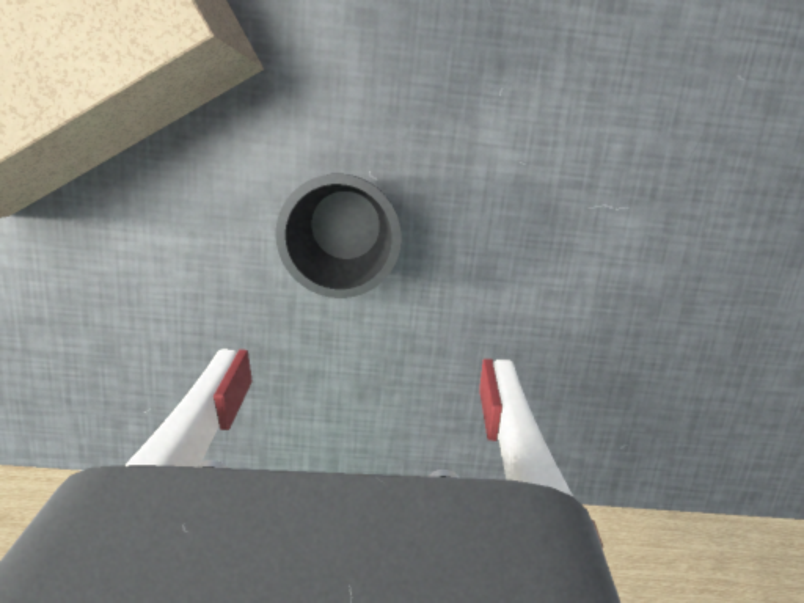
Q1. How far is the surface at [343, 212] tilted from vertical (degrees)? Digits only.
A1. 90

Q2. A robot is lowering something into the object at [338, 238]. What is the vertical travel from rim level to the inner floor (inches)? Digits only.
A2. 1.8

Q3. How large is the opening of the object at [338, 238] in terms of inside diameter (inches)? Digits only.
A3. 2.1

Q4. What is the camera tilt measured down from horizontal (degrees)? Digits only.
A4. 73

